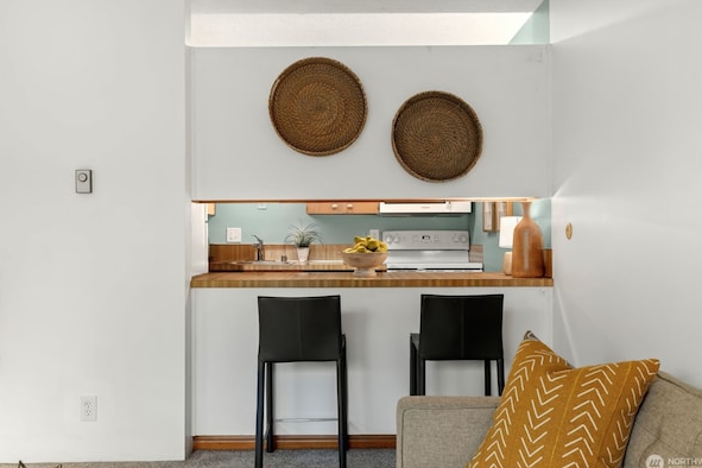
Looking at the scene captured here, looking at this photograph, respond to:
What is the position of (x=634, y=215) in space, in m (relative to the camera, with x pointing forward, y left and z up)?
(1.95, -1.06, 0.07)

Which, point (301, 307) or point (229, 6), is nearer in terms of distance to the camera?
point (301, 307)

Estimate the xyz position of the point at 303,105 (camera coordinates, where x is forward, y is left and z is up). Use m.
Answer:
(2.95, 0.27, 0.72)

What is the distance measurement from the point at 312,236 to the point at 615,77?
12.8 feet

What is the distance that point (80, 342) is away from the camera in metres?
2.80

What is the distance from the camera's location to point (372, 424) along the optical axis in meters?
2.95

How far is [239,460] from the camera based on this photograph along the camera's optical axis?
2.79m

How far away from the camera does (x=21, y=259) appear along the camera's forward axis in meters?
2.79

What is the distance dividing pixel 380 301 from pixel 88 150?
1.76 m

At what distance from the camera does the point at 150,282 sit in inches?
111

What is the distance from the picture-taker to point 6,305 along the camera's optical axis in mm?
2790

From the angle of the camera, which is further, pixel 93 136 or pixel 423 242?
pixel 423 242

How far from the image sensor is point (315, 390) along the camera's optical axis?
2.95m

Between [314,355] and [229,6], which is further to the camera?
[229,6]

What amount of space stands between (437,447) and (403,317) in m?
1.23

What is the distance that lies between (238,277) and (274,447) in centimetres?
97

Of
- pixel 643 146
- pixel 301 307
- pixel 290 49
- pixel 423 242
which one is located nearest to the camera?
pixel 643 146

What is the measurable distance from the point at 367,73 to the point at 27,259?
2.09 meters

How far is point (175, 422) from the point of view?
9.23ft

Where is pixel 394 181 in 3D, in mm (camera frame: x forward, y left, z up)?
(2977, -249, 299)

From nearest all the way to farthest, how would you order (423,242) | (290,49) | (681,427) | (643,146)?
(681,427) → (643,146) → (290,49) → (423,242)

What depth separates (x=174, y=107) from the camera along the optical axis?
2.81m

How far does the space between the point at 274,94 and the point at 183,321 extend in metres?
1.33
